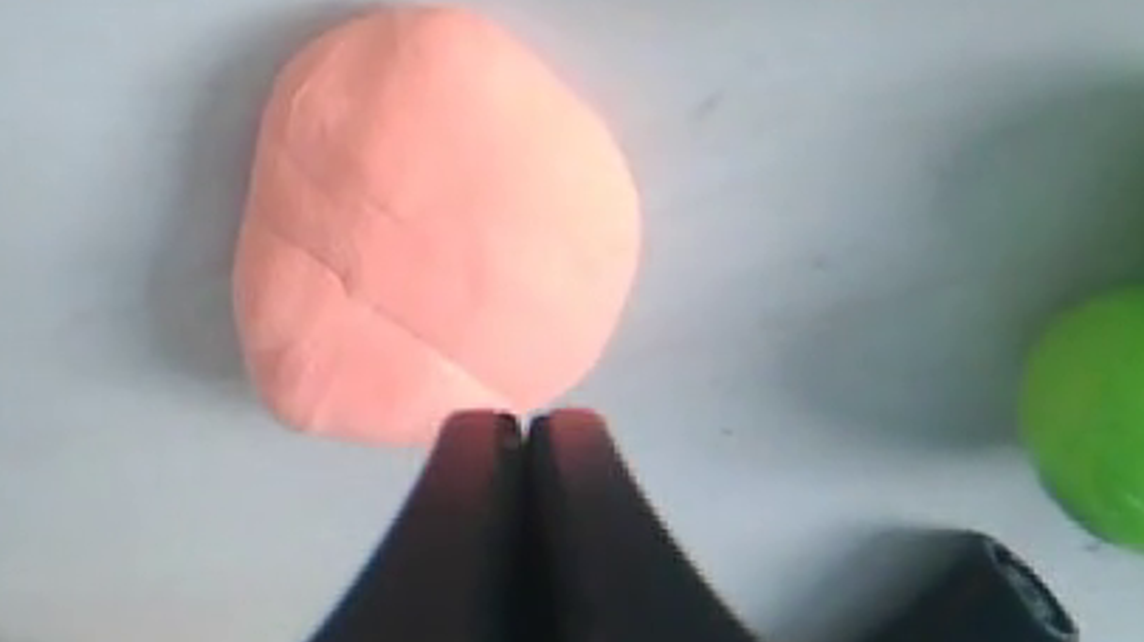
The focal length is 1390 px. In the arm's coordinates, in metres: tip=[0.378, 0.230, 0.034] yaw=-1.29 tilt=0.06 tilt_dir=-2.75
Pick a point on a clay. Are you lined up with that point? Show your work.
Clay: at (438, 260)
Going straight down, the gripper lands at: (519, 272)
Error right in the picture: about -0.009 m
Error up in the picture: about 0.002 m
Picture right, in the arm's axes = (cos(yaw), sin(yaw)) = (cos(-1.29), sin(-1.29)) = (0.277, -0.961)
Picture up, in the arm's axes = (-sin(yaw), cos(yaw)) = (0.961, 0.277)
Move = error right * picture right + error up * picture up = -0.009 * (0.277, -0.961) + 0.002 * (0.961, 0.277) = (-0.001, 0.009) m
Goal = tip + move = (0.378, 0.230) + (-0.001, 0.009) = (0.377, 0.239) m
Length of the move = sqrt((-0.001)^2 + 0.009^2) = 0.009 m
Lined up (within 0.02 m)? 0.009 < 0.02, so yes
